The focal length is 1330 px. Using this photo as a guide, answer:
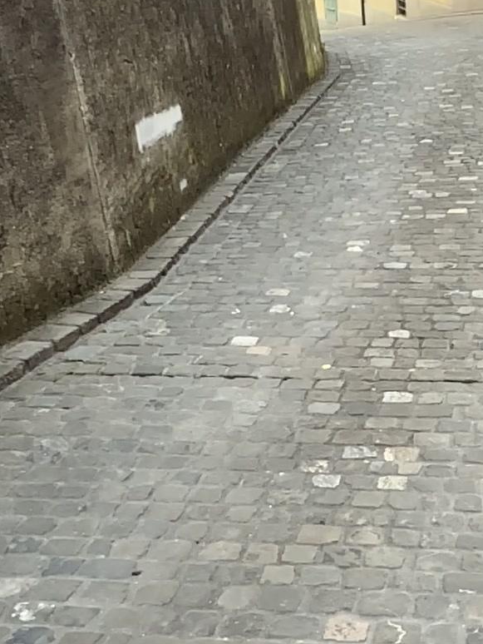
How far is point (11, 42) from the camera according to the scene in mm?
4746

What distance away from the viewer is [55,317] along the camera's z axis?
492 cm

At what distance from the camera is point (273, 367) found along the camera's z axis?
426cm

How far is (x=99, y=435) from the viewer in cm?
383

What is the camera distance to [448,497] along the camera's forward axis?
3274mm

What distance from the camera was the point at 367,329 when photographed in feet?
14.9

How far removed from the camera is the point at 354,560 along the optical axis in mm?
3002

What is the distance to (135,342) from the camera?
15.1ft
